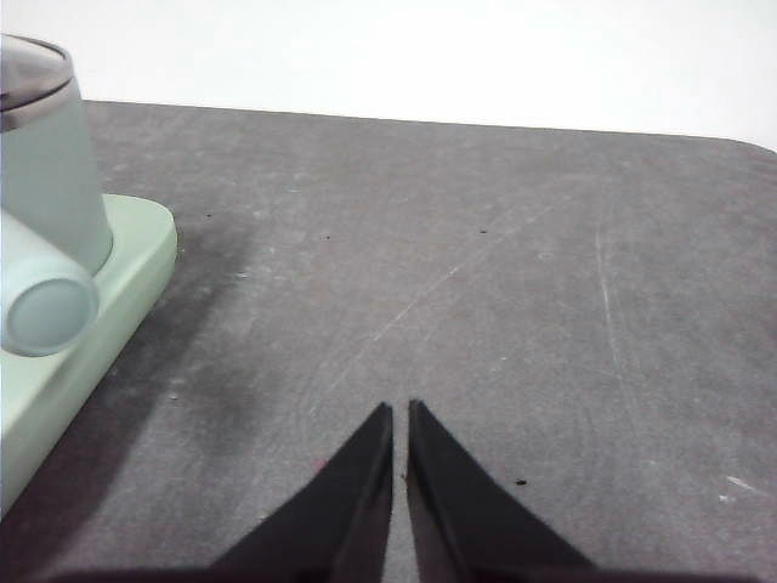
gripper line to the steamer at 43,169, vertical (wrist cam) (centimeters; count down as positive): -3.6
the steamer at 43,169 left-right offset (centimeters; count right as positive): -14.7
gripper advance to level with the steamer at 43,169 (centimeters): 12.6
